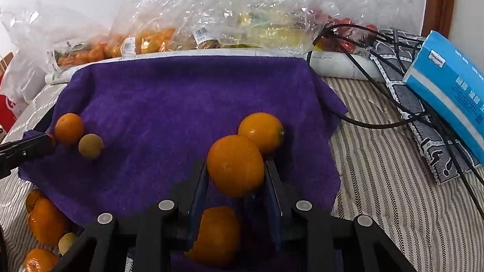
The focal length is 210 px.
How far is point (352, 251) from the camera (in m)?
0.055
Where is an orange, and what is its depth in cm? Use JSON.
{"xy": [235, 165], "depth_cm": 10.2}
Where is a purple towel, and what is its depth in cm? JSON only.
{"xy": [157, 113], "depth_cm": 21.6}
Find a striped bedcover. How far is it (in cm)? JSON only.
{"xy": [385, 187], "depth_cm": 12.5}
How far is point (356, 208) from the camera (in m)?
0.120
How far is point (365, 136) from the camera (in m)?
0.167
